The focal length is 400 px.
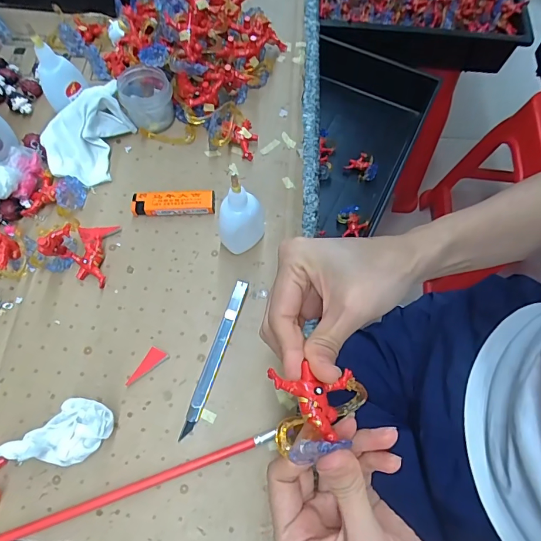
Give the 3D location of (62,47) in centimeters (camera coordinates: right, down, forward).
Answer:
(-26.0, -27.9, 49.8)

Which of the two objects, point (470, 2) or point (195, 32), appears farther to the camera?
point (470, 2)

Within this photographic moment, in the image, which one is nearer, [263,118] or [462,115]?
[263,118]

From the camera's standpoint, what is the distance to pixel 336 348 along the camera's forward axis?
0.227m

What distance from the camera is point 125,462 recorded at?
314 mm

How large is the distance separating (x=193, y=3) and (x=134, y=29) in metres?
0.106

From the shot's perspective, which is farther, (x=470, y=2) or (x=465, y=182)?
(x=465, y=182)

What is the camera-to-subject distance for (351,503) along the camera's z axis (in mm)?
197

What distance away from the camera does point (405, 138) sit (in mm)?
802

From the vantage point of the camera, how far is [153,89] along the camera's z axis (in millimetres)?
455

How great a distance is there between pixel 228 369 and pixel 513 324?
0.937 ft

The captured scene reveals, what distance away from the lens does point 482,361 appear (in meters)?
0.394

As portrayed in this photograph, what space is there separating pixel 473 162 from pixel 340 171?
1.965 feet

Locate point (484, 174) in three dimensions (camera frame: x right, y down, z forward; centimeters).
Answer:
(63.8, -28.6, 119.0)

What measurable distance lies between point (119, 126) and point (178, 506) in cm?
37.3

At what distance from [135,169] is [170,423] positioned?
0.853 ft

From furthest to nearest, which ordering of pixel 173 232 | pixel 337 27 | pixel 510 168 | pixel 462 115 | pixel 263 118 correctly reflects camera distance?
1. pixel 462 115
2. pixel 510 168
3. pixel 337 27
4. pixel 263 118
5. pixel 173 232

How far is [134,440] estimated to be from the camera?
1.051 feet

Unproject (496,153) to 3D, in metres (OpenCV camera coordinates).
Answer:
(0.607, -0.315, 1.072)

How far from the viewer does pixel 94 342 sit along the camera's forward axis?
0.351m

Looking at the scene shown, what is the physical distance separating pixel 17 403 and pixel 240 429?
188 mm

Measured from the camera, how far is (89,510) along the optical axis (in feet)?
0.983

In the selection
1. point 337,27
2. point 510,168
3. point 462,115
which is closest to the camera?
point 337,27
